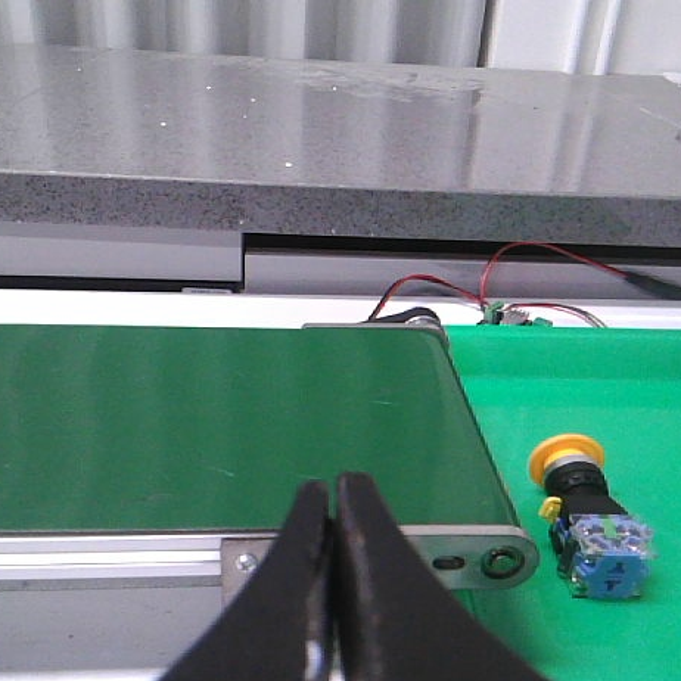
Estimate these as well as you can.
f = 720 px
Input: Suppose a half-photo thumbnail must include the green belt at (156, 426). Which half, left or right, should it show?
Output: left
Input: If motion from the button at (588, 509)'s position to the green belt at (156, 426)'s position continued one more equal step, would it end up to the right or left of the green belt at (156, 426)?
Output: left
